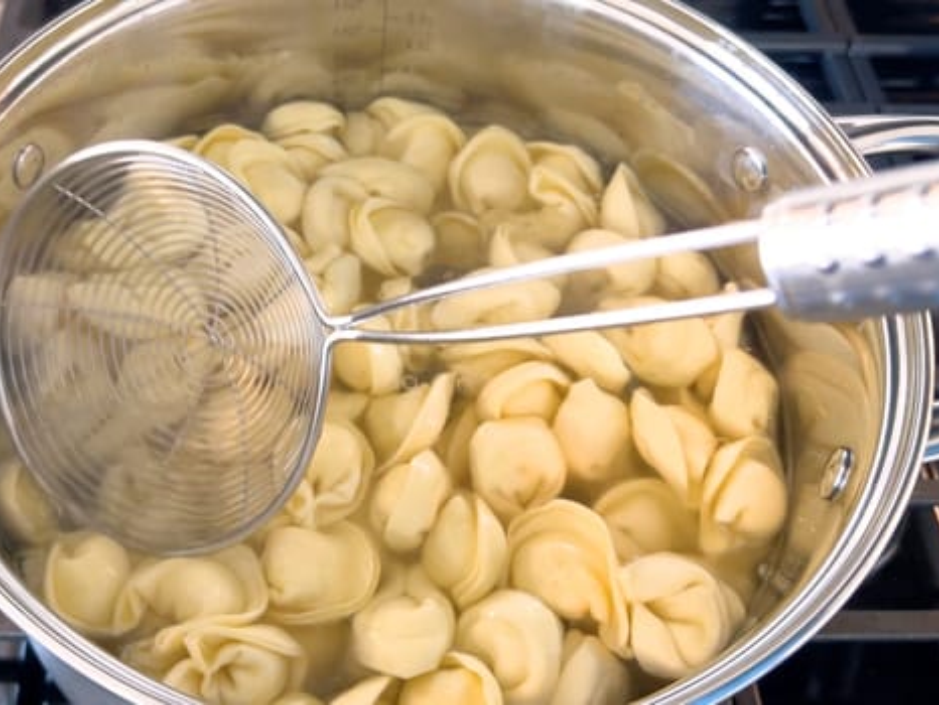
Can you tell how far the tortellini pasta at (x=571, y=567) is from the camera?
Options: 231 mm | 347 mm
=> 347 mm
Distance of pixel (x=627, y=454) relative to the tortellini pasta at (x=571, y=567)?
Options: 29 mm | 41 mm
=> 41 mm
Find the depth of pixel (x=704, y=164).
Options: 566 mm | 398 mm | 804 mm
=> 398 mm
